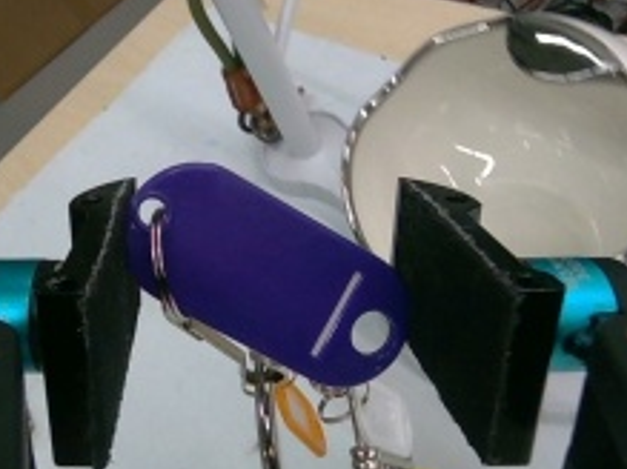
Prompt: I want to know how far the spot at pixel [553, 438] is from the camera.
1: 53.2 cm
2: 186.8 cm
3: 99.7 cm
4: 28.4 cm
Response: 4

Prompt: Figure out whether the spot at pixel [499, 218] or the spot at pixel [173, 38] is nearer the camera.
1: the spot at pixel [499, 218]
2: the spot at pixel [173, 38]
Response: 1

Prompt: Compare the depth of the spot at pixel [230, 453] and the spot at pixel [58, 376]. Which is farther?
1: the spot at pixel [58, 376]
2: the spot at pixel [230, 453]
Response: 2

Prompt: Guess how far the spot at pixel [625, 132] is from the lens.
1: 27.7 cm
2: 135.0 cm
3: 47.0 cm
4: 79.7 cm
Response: 1

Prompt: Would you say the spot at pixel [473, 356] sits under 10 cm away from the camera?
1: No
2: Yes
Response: 2

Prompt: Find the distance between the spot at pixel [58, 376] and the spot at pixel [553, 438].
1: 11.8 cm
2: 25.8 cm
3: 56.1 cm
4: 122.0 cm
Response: 2

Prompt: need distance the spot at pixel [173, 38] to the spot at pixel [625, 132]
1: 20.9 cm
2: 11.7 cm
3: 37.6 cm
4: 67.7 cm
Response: 3

